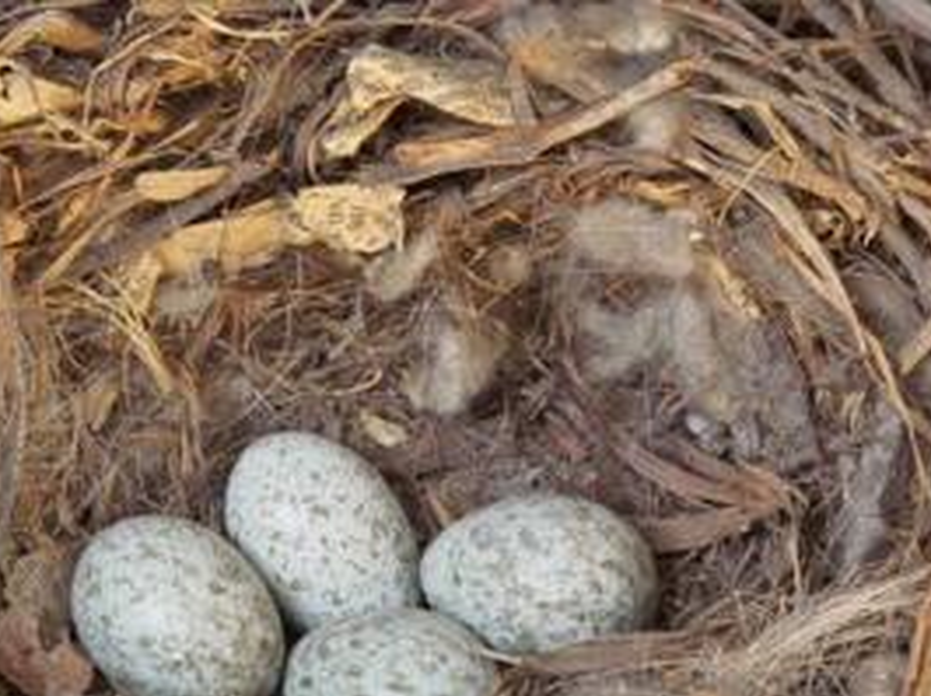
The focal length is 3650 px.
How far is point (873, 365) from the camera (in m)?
0.650
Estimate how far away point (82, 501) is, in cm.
70.8
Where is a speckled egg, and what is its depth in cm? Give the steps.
Pixel: (540, 575)
Opposite edges: (425, 568), (656, 578)
Span in pixels = √((656 − 425)² + (578 − 568)²) = 231 px
Actual span ≈ 4.3 cm
Distance = focal length × actual span / span in pixels = 3650 × 4.3 / 231 = 67.9 cm
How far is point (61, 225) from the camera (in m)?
0.694
